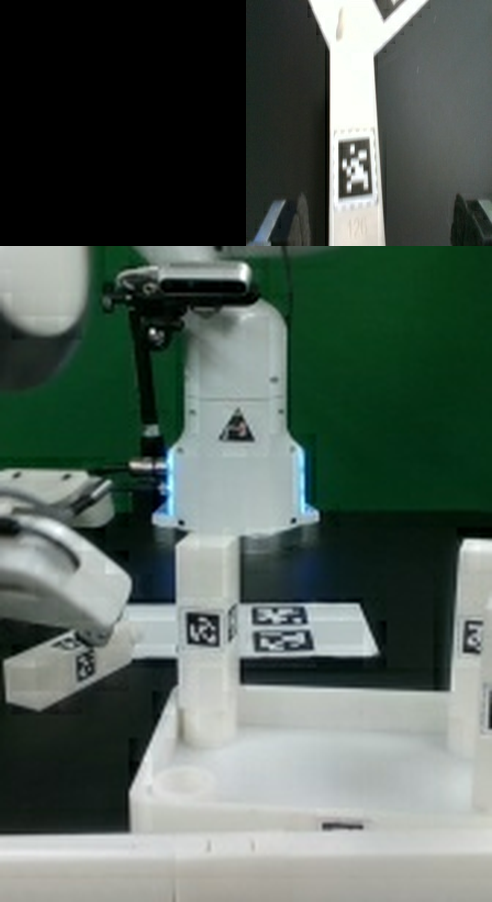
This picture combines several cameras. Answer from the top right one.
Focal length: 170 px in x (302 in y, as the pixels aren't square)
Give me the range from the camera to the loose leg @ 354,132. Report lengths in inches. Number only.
4.3
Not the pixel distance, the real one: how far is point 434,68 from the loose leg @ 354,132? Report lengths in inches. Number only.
3.8
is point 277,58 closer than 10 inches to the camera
yes
